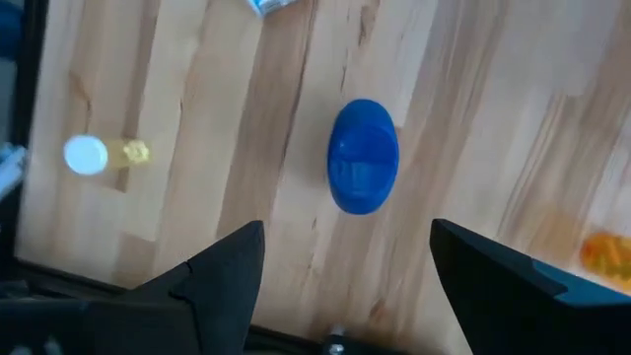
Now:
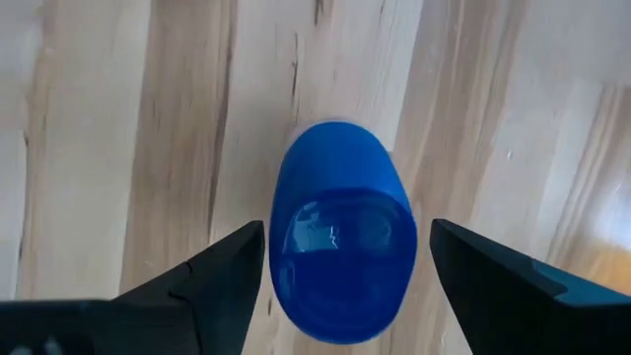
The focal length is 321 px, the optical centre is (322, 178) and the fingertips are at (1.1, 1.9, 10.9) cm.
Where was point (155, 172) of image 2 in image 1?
[252, 132]
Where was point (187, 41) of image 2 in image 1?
[280, 51]
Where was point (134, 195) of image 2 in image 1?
[237, 147]
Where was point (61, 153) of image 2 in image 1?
[199, 114]
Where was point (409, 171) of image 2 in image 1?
[412, 142]
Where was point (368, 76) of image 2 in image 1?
[390, 78]
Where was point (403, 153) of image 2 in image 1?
[409, 130]
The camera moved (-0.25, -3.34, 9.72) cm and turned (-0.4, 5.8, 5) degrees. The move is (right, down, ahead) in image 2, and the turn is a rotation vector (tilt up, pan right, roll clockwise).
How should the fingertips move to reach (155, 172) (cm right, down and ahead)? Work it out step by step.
In image 1: (252, 132)
Lens distortion: small
With the camera's turn undone = (252, 132) rotated by (0.4, -5.8, -5) degrees = (213, 136)
Shift in x = 213 - 155 = 58 px
Pixels from centre = 213 - 322 = -109 px
Depth = (focal length * move right - pixels from centre * move ahead) / shift = (321 * (-0.25) - (-109) * 9.72) / 58 = (-80.25 - (-1059.48)) / 58 = 979.23 / 58 = 16.9 cm
Right of the camera = (x - centre x) * depth / focal length = (155 - 322) * 16.9 / 321 = -8.8 cm
Down from the camera = (y - centre y) * depth / focal length = (172 - 178) * 16.9 / 321 = -0.3 cm
Offset = (right, down, depth) - fingertips = (-8.8, -0.3, 16.9) - (1.1, 1.9, 10.9) = (-9.9, -2.2, 6.0) cm
Would the fingertips close on that exact spot? no
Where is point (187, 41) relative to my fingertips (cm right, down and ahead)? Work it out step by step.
In image 1: (280, 51)
Lens distortion: small
With the camera's turn undone = (280, 51) rotated by (0.4, -5.8, -5) degrees = (235, 51)
Shift in x = 235 - 187 = 48 px
Pixels from centre = 235 - 322 = -87 px
Depth = (focal length * move right - pixels from centre * move ahead) / shift = (321 * (-0.25) - (-87) * 9.72) / 48 = (-80.25 - (-845.64)) / 48 = 765.39 / 48 = 15.9 cm
Right of the camera = (x - centre x) * depth / focal length = (187 - 322) * 15.9 / 321 = -6.7 cm
Down from the camera = (y - centre y) * depth / focal length = (41 - 178) * 15.9 / 321 = -6.8 cm
Offset = (right, down, depth) - fingertips = (-6.7, -6.8, 15.9) - (1.1, 1.9, 10.9) = (-7.8, -8.7, 5.0) cm
Would the fingertips close on that exact spot? no
